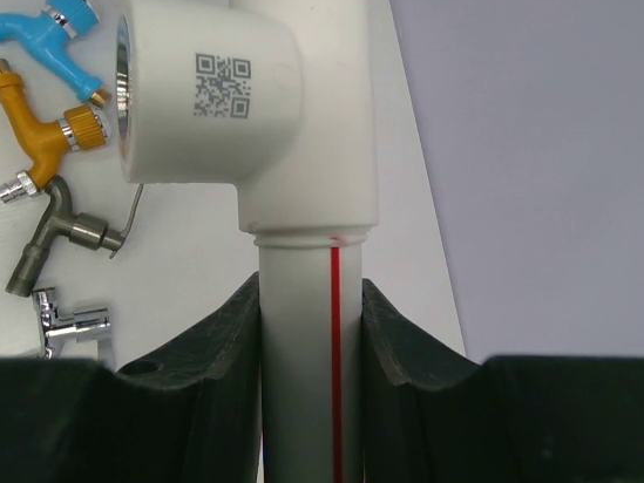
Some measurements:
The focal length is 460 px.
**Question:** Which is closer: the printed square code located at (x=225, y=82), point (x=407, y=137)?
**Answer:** The printed square code located at (x=225, y=82)

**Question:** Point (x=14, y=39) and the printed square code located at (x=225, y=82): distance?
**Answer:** 41.1 cm

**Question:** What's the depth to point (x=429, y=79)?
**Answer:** 62.7 cm

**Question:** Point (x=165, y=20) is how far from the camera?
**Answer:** 7.9 cm

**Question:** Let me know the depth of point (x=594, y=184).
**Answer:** 49.8 cm

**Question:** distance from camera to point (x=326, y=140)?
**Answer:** 9.8 cm

